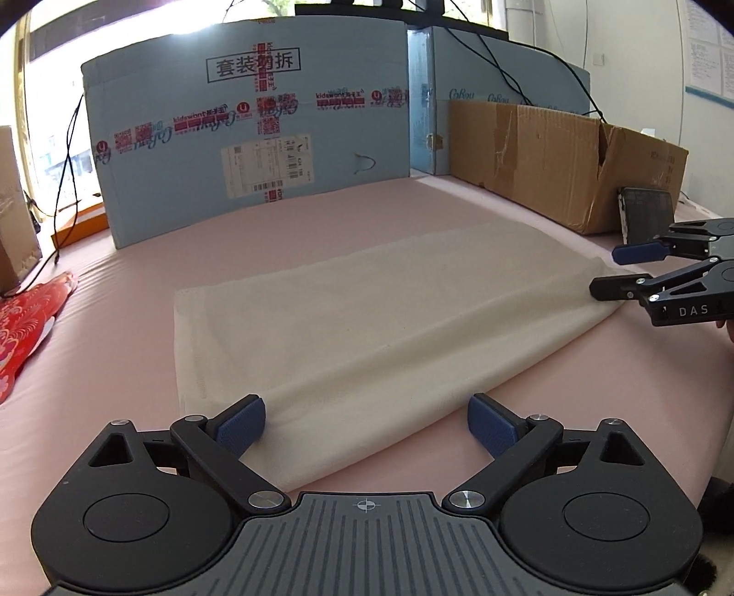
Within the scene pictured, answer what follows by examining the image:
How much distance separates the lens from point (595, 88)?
1.446 metres

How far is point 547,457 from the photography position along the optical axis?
0.255ft

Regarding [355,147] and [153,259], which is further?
[355,147]

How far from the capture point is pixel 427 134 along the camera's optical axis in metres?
0.541

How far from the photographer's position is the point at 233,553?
0.145ft

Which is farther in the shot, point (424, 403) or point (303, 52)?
point (303, 52)

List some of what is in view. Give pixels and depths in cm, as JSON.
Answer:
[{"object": "pink table", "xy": [138, 367], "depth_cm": 19.1}, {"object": "shopping bag", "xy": [367, 317], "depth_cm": 21.6}]

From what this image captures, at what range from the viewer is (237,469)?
7.1 cm

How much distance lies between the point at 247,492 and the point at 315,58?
51.3 cm

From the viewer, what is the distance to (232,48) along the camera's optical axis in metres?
0.322

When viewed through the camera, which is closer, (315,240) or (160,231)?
(315,240)

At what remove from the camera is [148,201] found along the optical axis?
0.374 meters

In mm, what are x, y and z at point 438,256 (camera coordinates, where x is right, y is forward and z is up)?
(58, 275, 49)

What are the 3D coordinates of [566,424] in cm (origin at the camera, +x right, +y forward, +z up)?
(9.8, 14.2, -5.3)

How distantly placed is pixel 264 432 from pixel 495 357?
0.121 m

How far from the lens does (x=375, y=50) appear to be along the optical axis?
0.403 metres

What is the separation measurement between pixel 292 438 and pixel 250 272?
19.3 centimetres

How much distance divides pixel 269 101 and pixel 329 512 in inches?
19.09
